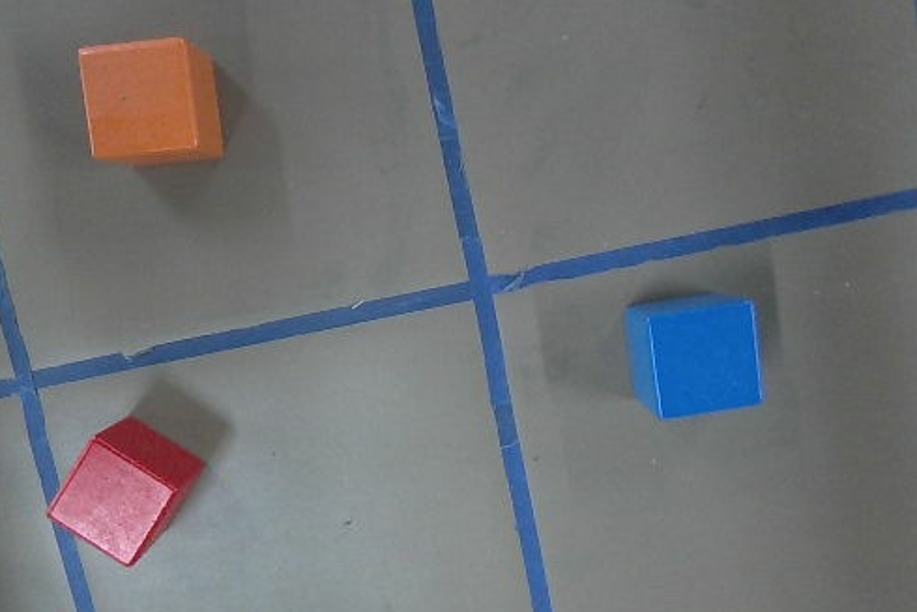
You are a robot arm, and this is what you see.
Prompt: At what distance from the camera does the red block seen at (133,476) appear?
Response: 41.6 cm.

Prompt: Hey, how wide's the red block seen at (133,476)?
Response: 5.2 cm.

